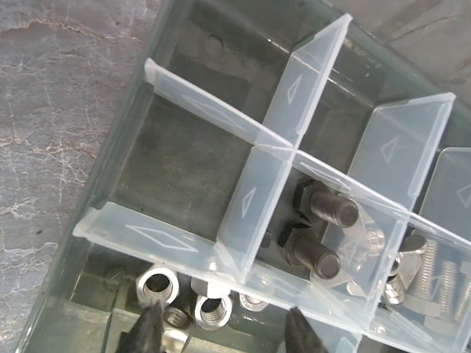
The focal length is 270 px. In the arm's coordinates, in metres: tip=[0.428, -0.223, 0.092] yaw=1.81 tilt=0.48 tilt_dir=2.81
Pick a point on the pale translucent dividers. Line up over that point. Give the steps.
Pale translucent dividers: pixel (264, 193)
Spot straight below the gripper: (206, 289)
Error right in the picture ≈ 0.030 m
Error up in the picture ≈ 0.035 m
Picture right, in the arm's axes = (cos(yaw), sin(yaw)) = (cos(1.81), sin(1.81)) = (-0.237, 0.972)
Picture up, in the arm's axes = (-sin(yaw), cos(yaw)) = (-0.972, -0.237)
Move = error right * picture right + error up * picture up = 0.030 * (-0.237, 0.972) + 0.035 * (-0.972, -0.237) = (-0.041, 0.021) m
Target = tip + move = (0.428, -0.223) + (-0.041, 0.021) = (0.387, -0.202) m
Length of the move = sqrt((-0.041)^2 + 0.021^2) = 0.046 m
Lined up before the move (within 0.02 m)? 0.046 >= 0.02, so no
